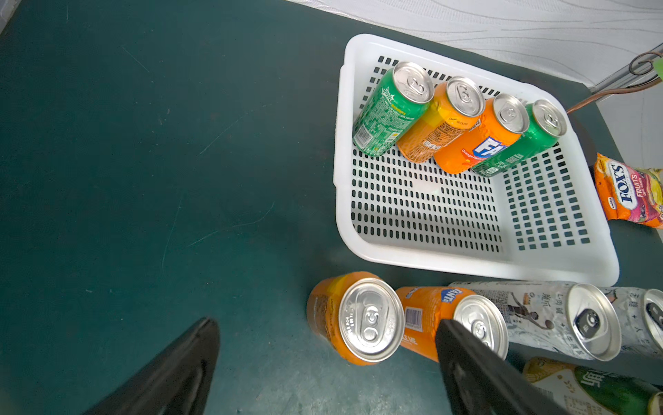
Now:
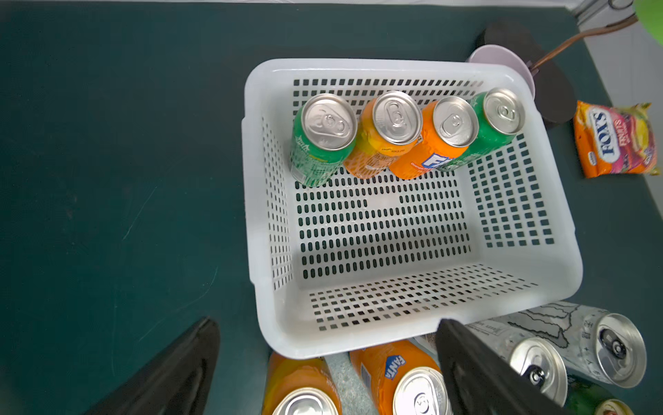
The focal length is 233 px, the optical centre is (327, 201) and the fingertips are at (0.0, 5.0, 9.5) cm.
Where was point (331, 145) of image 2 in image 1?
[413, 98]
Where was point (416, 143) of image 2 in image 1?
[476, 124]
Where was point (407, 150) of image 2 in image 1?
[468, 125]
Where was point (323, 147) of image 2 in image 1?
[407, 97]
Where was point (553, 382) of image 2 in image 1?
[608, 331]
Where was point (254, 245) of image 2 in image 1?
[341, 153]
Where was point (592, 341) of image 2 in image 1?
[639, 308]
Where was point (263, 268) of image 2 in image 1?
[346, 175]
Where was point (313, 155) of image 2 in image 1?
[394, 105]
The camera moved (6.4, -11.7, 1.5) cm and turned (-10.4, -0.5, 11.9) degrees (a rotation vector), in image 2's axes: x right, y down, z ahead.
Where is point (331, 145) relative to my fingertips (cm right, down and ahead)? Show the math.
In image 1: (413, 98)
Lens distortion: small
Corrected for the turn = (413, 98) rotated by (10.4, 0.5, -11.9) degrees = (395, 24)
Shift in y = 24 - 145 = -121 px
Pixels from centre = 24 - 201 = -177 px
Depth = (focal length · move down - pixels from centre · move ahead) / shift = (233 · (-11.7) - (-177) · 1.5) / (-121) = (-2726.1 - (-265.5)) / (-121) = -2460.6 / (-121) = 20.3 cm
Right of the camera ≈ 0.3 cm
Down from the camera ≈ -4.6 cm
From the fingertips = (right, down, depth) - fingertips = (0.3, -4.6, 20.3) - (0.0, 5.0, 9.5) = (0.3, -9.6, 10.8) cm
Between the fingers? no
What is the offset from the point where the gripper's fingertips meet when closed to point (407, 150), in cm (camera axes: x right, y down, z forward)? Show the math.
In image 1: (468, 125)
Lens distortion: small
Corrected for the turn = (468, 125) rotated by (10.4, 0.5, -11.9) degrees = (459, 43)
Shift in y = 43 - 150 = -107 px
Pixels from centre = 43 - 201 = -158 px
Depth = (focal length · move down - pixels from centre · move ahead) / shift = (233 · (-11.7) - (-158) · 1.5) / (-107) = (-2726.1 - (-237)) / (-107) = -2489.1 / (-107) = 23.3 cm
Right of the camera ≈ 8.0 cm
Down from the camera ≈ -4.8 cm
From the fingertips = (right, down, depth) - fingertips = (8.0, -4.8, 23.3) - (0.0, 5.0, 9.5) = (8.0, -9.8, 13.8) cm
Between the fingers? no
